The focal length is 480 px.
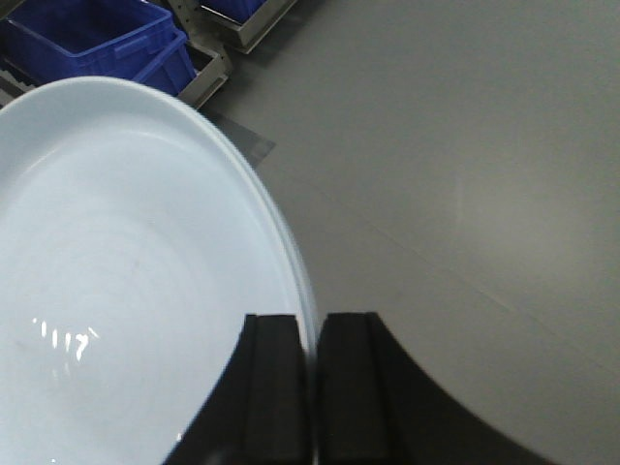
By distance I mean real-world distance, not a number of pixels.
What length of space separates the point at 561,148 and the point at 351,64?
84.6cm

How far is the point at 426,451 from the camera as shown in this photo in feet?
0.23

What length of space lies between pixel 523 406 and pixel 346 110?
3.567 ft

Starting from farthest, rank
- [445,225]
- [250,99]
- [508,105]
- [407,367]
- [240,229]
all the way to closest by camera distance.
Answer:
[250,99] → [508,105] → [445,225] → [240,229] → [407,367]

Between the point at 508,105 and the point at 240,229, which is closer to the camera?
the point at 240,229

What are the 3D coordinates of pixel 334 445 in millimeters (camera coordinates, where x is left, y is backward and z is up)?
(-4, -79, -37)

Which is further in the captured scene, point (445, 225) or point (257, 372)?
point (445, 225)

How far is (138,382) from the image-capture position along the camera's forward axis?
212mm

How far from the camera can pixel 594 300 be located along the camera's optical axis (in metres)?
1.07

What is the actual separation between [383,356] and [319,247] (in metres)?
1.30

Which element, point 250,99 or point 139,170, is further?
point 250,99

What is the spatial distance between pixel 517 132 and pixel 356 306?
70.2cm

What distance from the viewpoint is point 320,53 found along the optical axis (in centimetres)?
195.8

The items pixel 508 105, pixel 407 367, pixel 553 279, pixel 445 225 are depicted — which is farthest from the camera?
pixel 508 105

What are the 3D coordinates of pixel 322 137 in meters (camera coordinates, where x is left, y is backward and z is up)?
(-0.044, -1.662, 0.277)

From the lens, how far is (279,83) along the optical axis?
1930 millimetres

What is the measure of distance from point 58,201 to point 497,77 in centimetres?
156.3

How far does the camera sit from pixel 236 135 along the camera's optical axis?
1.82m

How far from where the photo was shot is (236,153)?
0.16m

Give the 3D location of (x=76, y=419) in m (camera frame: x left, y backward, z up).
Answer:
(0.114, -0.236, -0.099)

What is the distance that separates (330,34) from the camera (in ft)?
6.60

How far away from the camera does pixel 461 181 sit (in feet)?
4.48

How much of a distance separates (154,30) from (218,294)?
3.935 ft
